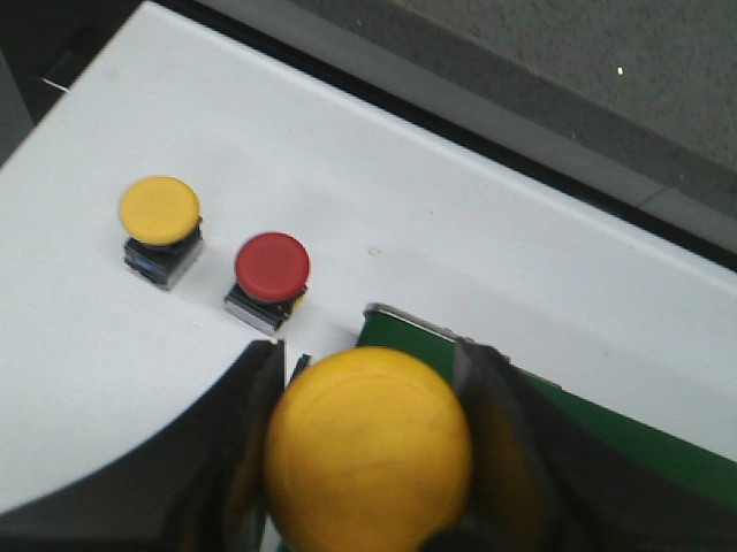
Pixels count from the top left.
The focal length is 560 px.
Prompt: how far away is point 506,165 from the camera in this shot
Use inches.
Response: Close to 17.3 inches.

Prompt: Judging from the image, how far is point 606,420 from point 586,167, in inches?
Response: roughly 7.8 inches

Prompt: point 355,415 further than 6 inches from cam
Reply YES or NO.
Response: NO

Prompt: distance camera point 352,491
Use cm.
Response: Somewhere near 9.5 centimetres.

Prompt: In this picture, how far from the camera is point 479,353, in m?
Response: Looks like 0.116 metres.

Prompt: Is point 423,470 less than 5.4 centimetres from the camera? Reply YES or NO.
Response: NO

